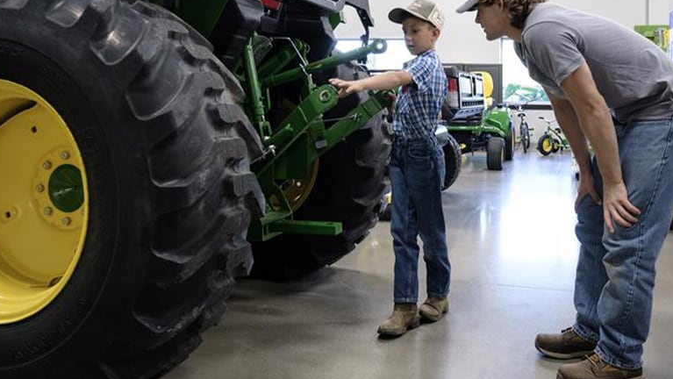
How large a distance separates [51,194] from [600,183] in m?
2.00

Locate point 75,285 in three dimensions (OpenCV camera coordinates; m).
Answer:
(-0.73, 0.27, 1.89)

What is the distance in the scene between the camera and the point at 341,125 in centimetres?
308

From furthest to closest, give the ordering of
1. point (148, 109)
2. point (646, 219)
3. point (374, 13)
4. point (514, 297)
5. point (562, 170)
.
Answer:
1. point (374, 13)
2. point (562, 170)
3. point (514, 297)
4. point (646, 219)
5. point (148, 109)

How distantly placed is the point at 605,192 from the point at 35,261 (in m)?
1.95

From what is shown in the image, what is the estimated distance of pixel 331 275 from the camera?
3.90 m

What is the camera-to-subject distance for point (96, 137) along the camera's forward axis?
1.85m

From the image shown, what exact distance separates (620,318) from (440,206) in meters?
0.97

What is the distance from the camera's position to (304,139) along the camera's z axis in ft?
10.1

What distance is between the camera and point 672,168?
2.26m

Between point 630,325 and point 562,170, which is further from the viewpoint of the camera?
point 562,170

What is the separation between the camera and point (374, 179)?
3453mm

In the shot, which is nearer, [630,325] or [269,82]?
[630,325]

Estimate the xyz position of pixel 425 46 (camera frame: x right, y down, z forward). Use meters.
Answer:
(0.40, -0.65, 3.01)

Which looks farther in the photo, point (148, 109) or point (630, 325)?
point (630, 325)

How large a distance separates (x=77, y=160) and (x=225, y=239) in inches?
22.8

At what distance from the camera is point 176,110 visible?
1.82 metres

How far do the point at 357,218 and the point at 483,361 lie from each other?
3.76ft

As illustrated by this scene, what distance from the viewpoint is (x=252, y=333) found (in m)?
2.94

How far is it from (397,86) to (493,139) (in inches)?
268

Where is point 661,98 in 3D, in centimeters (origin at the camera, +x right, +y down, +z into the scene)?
(112, -31, 227)

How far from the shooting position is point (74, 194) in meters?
2.16

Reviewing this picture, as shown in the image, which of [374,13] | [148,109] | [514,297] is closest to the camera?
[148,109]
